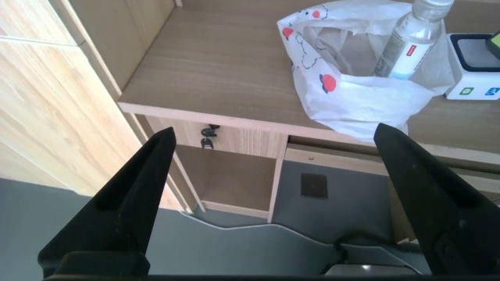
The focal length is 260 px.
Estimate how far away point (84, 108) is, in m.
0.514
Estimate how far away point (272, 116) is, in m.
0.452
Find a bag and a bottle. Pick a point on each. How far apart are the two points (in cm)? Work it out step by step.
Bag: pixel (336, 33), depth ~ 55.7 cm
Bottle: pixel (417, 31), depth ~ 32.5 cm
Offset in the image plane ~ 10.2 cm
Depth offset = 55.7 - 32.5 = 23.2 cm
Distance = sqrt(offset in the image plane**2 + depth offset**2) = sqrt(10.2**2 + 23.2**2) = 25.3 cm
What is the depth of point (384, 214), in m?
1.103
